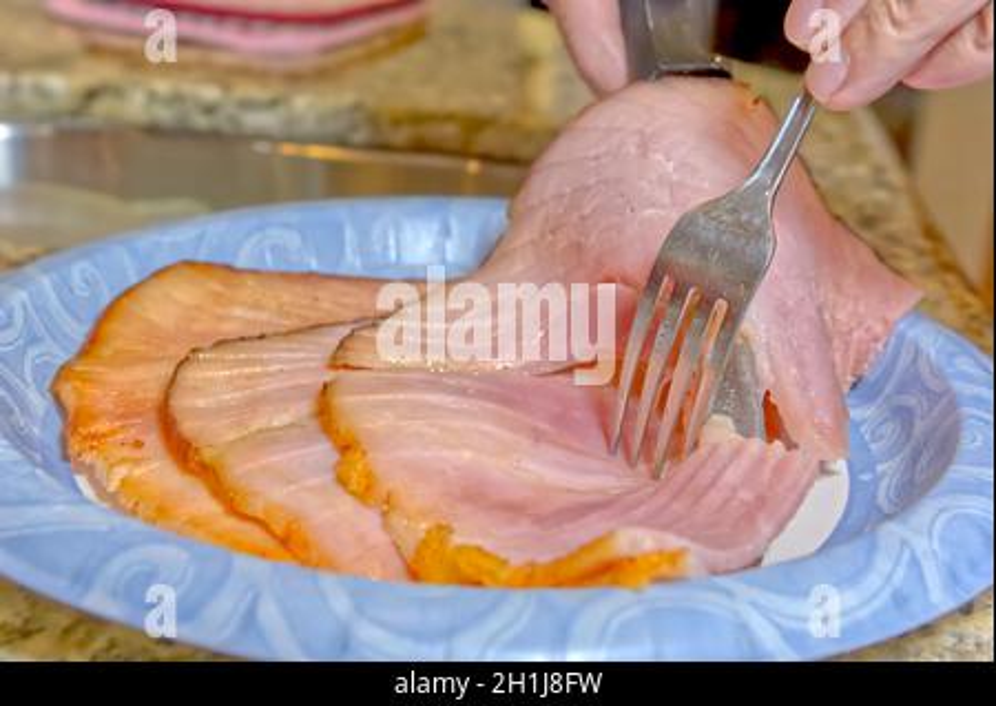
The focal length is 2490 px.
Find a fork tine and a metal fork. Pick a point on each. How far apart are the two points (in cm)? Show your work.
Fork tine: at (638, 344), depth ~ 63.3 cm
Metal fork: at (700, 304), depth ~ 62.7 cm
Difference across the image ~ 1.8 cm
Depth difference = 63.3 - 62.7 = 0.6 cm
Distance = sqrt(difference across the image**2 + depth difference**2) = sqrt(1.8**2 + 0.6**2) = 1.9 cm
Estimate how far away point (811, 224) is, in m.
0.688
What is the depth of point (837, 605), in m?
0.552
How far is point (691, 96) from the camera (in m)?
0.696
